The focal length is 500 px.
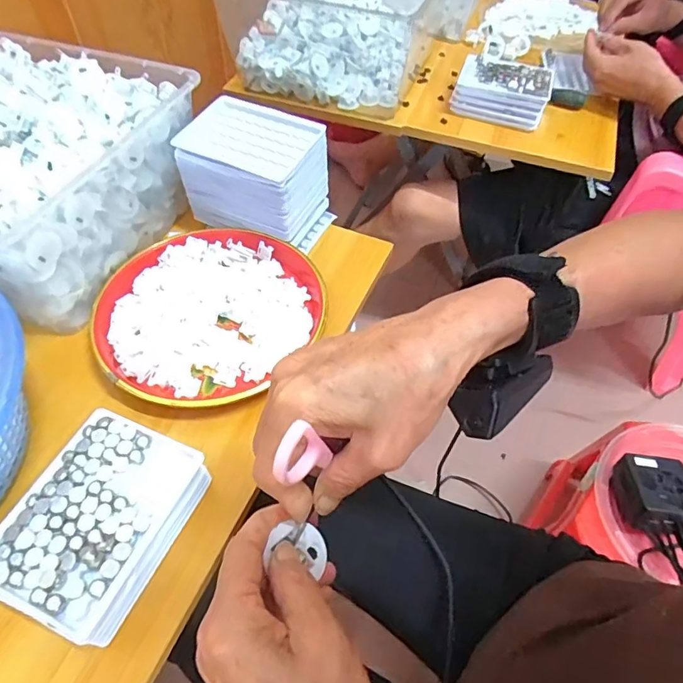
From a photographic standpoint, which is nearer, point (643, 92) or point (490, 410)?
point (490, 410)

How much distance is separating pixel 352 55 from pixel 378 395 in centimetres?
68.4

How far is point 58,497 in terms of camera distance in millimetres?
340

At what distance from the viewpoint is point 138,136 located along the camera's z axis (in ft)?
1.577

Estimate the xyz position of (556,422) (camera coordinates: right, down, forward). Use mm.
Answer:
(428, 161, 984)

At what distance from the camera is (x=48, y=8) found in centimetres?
78.7

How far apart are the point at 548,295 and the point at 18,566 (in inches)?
13.96

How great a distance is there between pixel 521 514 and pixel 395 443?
2.688 feet

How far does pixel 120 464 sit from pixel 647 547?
59.5cm

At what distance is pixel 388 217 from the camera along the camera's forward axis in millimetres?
836

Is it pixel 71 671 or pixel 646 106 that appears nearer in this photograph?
pixel 71 671

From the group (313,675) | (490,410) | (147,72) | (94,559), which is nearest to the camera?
(313,675)

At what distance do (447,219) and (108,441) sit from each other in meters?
0.629

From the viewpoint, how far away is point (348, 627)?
1.492 feet

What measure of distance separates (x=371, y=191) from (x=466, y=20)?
0.501 metres

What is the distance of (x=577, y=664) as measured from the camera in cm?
29.4

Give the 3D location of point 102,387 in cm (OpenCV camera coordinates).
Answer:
(-21.8, 4.2, 45.1)

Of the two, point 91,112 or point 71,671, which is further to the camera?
point 91,112

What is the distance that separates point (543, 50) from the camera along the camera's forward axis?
33.10 inches

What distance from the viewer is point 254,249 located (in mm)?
545

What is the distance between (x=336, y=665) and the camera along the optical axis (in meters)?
0.188

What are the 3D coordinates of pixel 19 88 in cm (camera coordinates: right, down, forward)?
(-31.5, -24.8, 48.5)

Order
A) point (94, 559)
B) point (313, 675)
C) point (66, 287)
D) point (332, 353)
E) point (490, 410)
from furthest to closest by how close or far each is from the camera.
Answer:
point (66, 287) > point (94, 559) > point (490, 410) > point (332, 353) > point (313, 675)
